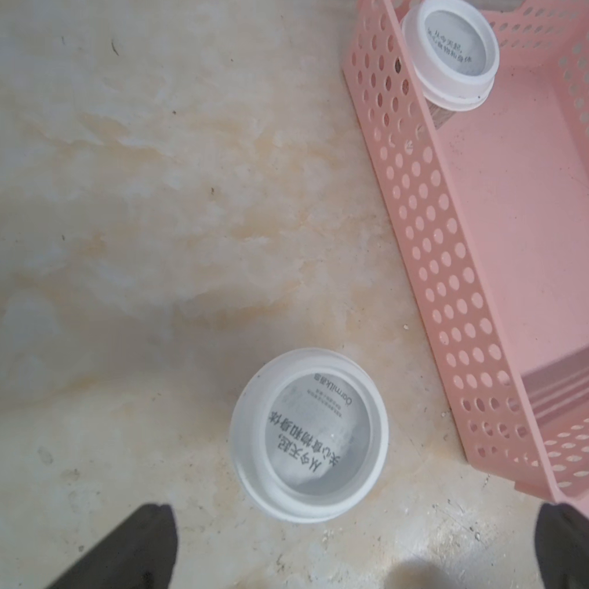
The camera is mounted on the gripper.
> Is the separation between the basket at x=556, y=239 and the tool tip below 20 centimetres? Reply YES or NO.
NO
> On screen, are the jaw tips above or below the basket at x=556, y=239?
below
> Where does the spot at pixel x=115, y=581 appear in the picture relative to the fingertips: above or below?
below
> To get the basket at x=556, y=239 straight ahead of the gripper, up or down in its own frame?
down
